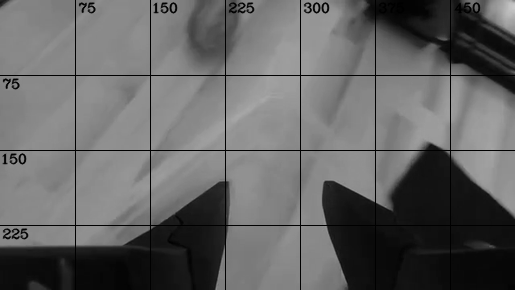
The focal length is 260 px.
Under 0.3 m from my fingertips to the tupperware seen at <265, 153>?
Yep.

